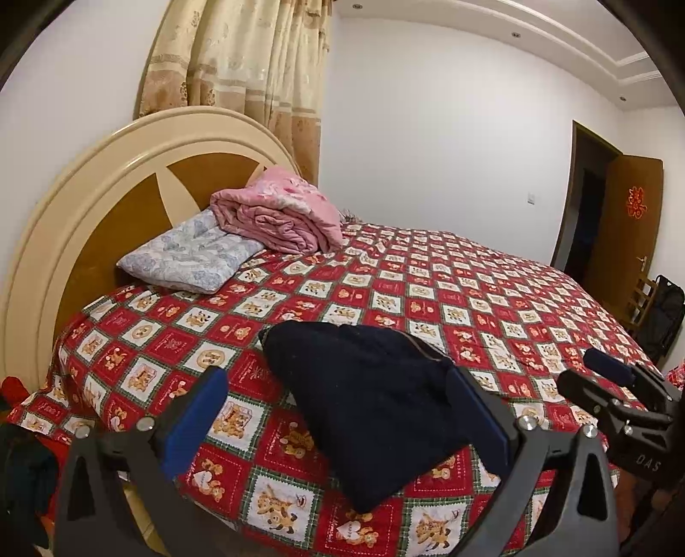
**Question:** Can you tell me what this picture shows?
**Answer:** It shows a bedroom seen from behind a gripper's jaws, with a dark piece of clothing lying on a large bed that has a patterned cover.

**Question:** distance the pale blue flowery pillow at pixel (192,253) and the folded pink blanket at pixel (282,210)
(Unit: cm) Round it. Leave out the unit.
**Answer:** 36

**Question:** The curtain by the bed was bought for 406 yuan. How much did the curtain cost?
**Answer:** 406 yuan

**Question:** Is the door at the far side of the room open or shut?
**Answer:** The door is open.

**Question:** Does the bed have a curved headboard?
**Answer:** Yes, the headboard has a rounded, arched top.

